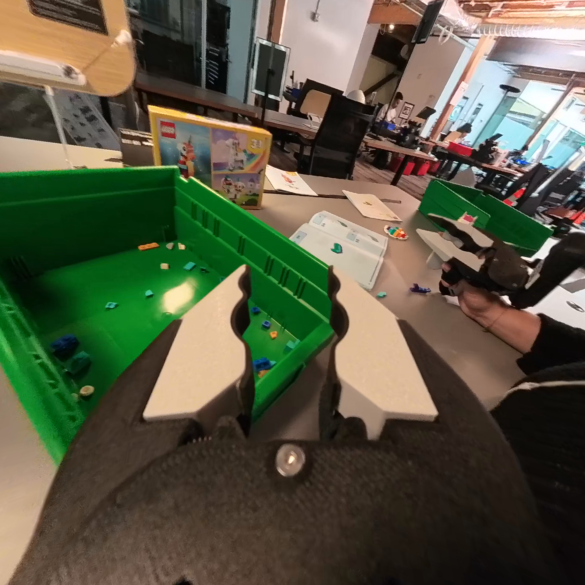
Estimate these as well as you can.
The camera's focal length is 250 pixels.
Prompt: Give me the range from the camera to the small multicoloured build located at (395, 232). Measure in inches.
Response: About 23.9 in from the camera.

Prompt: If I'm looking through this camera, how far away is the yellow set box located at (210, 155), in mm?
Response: I'd estimate 415 mm.

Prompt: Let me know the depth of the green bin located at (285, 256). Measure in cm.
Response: Somewhere near 26.2 cm.

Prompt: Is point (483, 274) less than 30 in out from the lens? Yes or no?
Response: yes

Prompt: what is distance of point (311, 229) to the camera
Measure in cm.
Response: 48.8 cm.

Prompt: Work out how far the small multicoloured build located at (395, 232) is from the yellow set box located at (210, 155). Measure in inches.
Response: 17.6 in or so.

